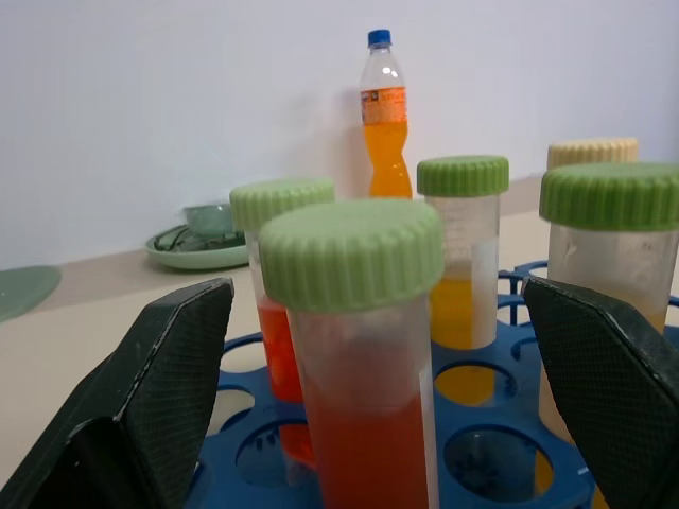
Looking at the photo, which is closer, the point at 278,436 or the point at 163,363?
the point at 163,363

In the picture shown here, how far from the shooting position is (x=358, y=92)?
2.127 ft

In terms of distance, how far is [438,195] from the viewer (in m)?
0.157

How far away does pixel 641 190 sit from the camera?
90 mm

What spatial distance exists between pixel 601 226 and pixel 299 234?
72 mm

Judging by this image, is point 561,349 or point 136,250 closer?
point 561,349

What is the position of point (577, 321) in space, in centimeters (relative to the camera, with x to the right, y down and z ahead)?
(4.4, 1.2, 7.7)

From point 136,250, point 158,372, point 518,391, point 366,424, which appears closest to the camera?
point 158,372

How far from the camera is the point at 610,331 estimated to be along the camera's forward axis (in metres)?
0.068

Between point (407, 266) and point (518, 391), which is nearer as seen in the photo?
point (407, 266)

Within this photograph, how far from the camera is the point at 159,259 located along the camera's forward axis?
49.4 cm

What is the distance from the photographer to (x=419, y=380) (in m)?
0.089

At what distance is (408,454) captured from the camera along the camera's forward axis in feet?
0.299

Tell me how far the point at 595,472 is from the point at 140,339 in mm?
82

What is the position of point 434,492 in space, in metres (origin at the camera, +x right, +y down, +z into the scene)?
(0.023, 0.058, 0.100)

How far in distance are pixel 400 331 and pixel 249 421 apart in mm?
85

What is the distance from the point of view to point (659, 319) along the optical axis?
0.353ft

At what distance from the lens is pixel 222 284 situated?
9.4cm

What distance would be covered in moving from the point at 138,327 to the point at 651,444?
82 mm

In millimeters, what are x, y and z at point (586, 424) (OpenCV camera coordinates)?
(45, 31, 75)

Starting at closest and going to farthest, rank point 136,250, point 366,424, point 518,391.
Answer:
point 366,424 → point 518,391 → point 136,250

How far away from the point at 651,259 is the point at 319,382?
0.274 ft

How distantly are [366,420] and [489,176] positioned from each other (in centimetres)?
10.0
